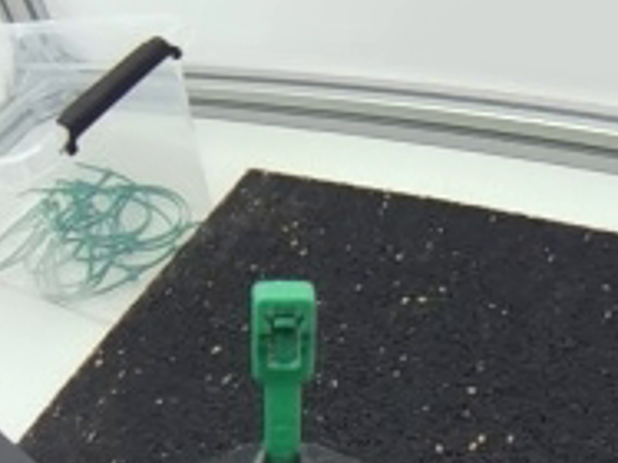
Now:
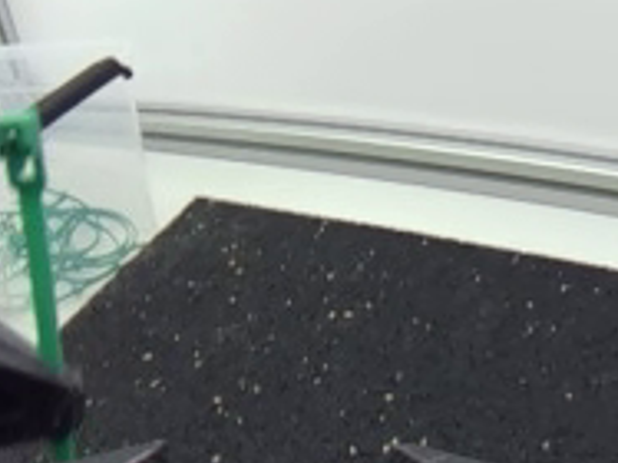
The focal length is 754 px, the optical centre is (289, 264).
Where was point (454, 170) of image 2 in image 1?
[516, 136]
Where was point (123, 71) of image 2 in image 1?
[172, 51]
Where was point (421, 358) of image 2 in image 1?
[501, 348]
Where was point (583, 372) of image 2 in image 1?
out of view
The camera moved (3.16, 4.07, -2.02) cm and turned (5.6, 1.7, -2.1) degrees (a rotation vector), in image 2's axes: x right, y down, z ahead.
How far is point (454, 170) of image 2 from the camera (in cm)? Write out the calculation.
In image 1: (516, 136)
Lens distortion: too large to triangulate
Estimated depth: about 62.6 cm
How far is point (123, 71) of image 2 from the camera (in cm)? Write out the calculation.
In image 1: (172, 51)
Lens distortion: too large to triangulate
Estimated depth: about 53.3 cm
